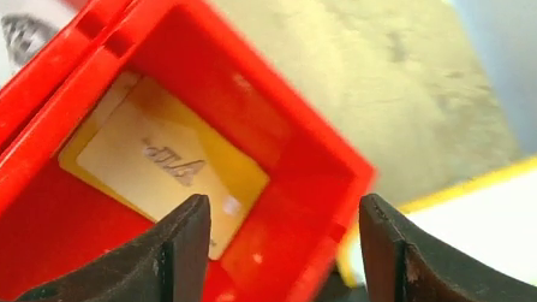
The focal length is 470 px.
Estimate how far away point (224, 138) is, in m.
0.247
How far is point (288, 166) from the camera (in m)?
0.232
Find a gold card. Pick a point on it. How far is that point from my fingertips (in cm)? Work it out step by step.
Where the fingertips would meet: pixel (284, 203), depth ≈ 15.0 cm
Gold card: pixel (144, 149), depth ≈ 22.6 cm
Ahead = object depth − fingertip depth = 22.6 − 15.0 = 7.6 cm
Right of the fingertips ≈ -6.7 cm
Down from the fingertips ≈ -1.7 cm
Total distance = √(ahead² + right² + down²) = √(7.6² + (-6.7)² + (-1.7)²) = 10.3 cm
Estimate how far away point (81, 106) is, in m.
0.144
